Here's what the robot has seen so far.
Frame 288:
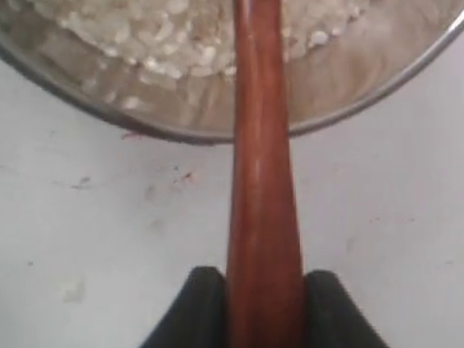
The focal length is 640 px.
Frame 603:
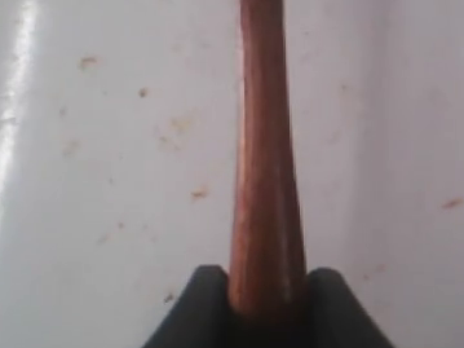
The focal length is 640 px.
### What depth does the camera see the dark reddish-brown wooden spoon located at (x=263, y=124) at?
0.104 meters.

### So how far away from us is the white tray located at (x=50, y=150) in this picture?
0.182 meters.

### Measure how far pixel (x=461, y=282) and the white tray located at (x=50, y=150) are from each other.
0.118 meters.

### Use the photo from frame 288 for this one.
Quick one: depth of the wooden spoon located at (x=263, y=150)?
0.103 meters.

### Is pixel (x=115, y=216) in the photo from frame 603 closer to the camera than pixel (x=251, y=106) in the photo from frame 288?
No.

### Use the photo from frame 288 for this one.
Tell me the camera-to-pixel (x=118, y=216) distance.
0.213 meters.

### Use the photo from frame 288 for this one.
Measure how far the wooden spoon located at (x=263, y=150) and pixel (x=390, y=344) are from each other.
0.253 meters.

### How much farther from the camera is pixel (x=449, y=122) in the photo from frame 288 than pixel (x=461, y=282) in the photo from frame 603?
0.114 meters.

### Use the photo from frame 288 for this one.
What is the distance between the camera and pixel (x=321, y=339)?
0.093 meters.

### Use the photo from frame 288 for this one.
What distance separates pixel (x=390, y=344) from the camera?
0.326 meters.

